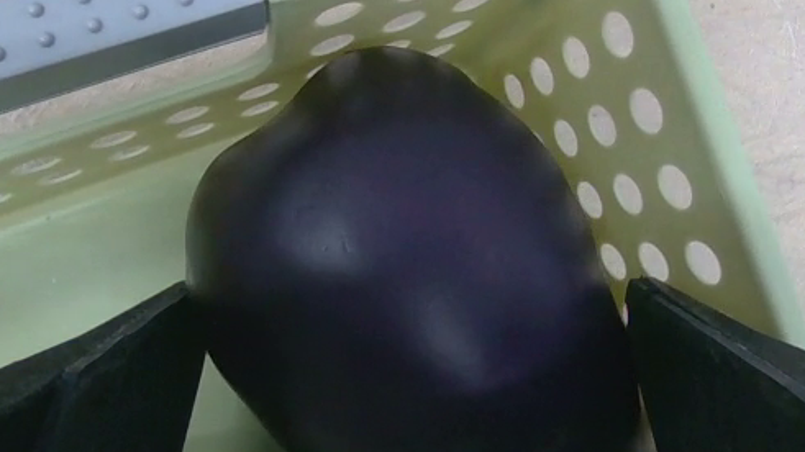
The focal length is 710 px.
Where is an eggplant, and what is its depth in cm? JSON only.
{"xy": [415, 329], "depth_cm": 10.7}
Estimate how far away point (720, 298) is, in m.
0.130
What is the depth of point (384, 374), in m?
0.108
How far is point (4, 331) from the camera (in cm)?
16.2
